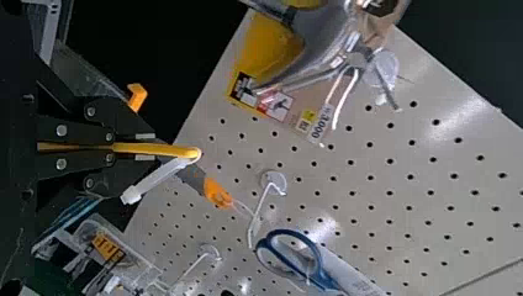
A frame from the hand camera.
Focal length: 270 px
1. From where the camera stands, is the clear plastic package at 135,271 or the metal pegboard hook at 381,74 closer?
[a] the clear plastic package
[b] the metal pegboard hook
b
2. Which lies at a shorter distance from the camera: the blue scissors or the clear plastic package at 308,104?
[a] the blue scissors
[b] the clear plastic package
b
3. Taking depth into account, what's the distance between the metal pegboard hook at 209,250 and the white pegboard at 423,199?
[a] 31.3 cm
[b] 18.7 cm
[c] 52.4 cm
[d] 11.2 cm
a
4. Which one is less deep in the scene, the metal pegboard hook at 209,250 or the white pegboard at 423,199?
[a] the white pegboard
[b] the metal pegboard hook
a
